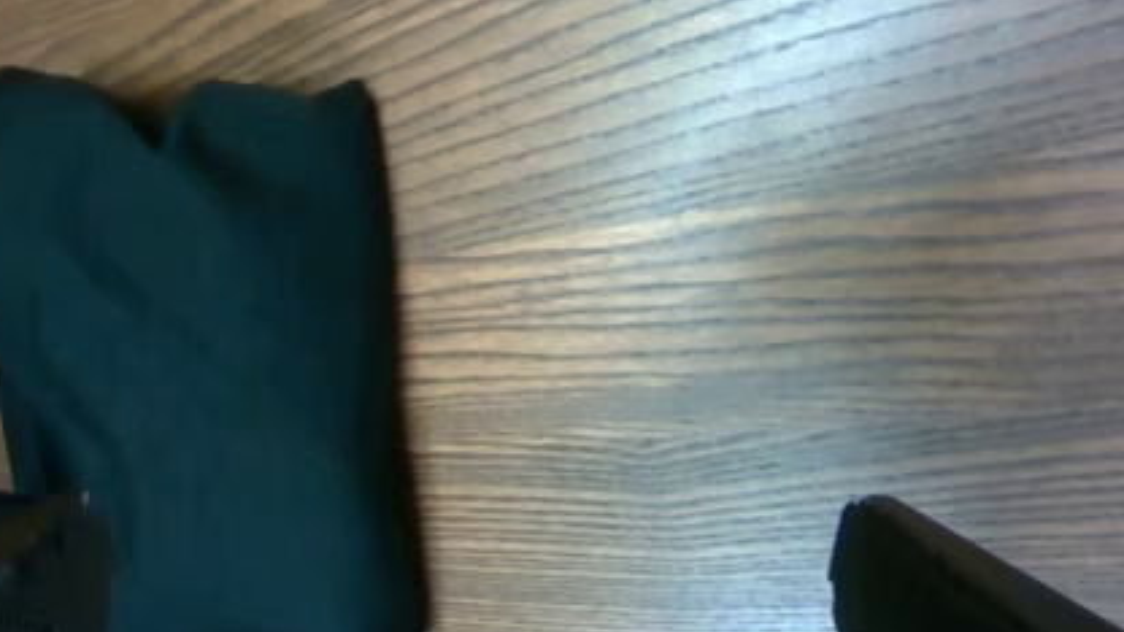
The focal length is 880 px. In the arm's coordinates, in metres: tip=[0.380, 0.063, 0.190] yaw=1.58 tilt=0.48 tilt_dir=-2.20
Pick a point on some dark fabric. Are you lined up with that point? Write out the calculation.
Dark fabric: at (174, 263)
Going straight down, the gripper lands at: (717, 247)
Offset right in the picture ≈ -0.202 m
Offset up in the picture ≈ -0.019 m
Picture right, in the arm's axes = (cos(yaw), sin(yaw)) = (cos(1.58), sin(1.58)) = (-0.009, 1.000)
Picture up, in the arm's axes = (-sin(yaw), cos(yaw)) = (-1.000, -0.009)
Move = offset right · picture right + offset up · picture up = -0.202 · (-0.009, 1.000) + (-0.019) · (-1.000, -0.009) = (0.021, -0.202) m
Target = tip + move = (0.380, 0.063) + (0.021, -0.202) = (0.401, -0.139) m
Distance to move = √(0.021² + (-0.202)²) = 0.203 m
Lined up (within 0.02 m)? 0.203 ≥ 0.02, so no
